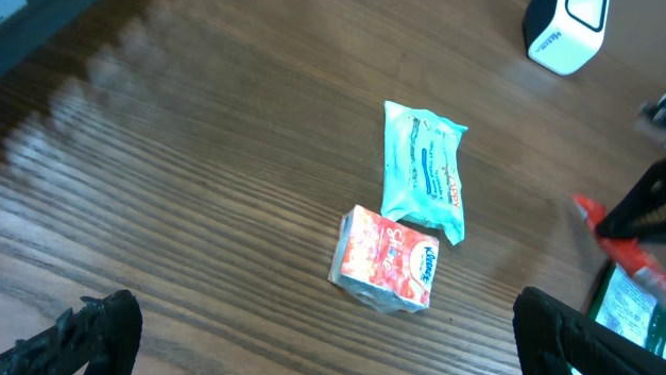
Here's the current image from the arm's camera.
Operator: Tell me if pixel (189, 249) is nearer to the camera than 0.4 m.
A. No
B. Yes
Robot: B.
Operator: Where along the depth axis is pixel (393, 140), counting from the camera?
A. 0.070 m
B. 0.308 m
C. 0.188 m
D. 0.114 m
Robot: B.
